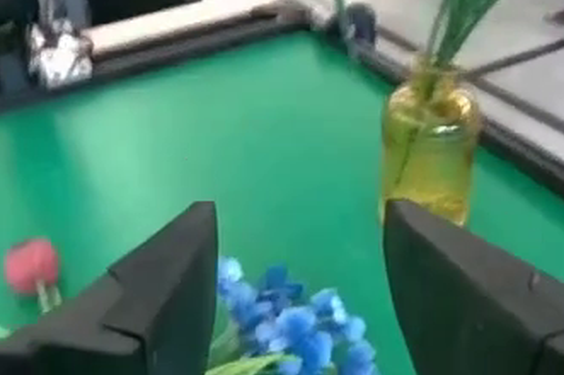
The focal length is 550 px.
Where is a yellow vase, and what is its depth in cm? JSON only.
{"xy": [430, 125], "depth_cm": 36.1}
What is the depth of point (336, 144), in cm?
50.6
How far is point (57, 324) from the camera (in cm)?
6.1
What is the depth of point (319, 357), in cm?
28.2
